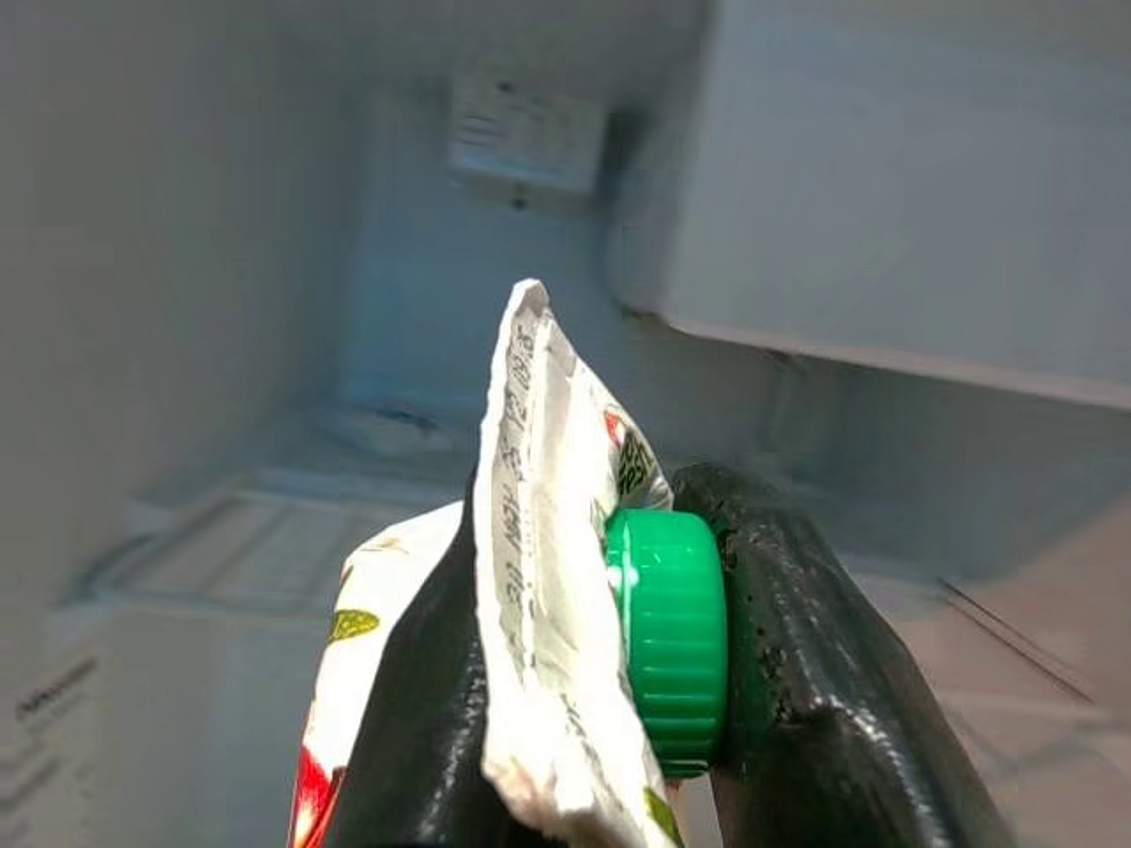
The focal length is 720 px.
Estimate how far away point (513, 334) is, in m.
0.08
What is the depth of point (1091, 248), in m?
0.20
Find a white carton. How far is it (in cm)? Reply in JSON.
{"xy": [539, 529], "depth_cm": 6.9}
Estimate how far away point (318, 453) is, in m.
0.35
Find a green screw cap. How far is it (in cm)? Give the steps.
Pixel: (670, 638)
Opposite edges: (653, 508), (703, 772)
Apparent span = √((703 - 653)² + (772 - 508)²) = 269 px
Actual span ≈ 2.7 cm
Distance from the camera = focal length × actual span / apparent span = 720 × 2.7 / 269 = 7.2 cm
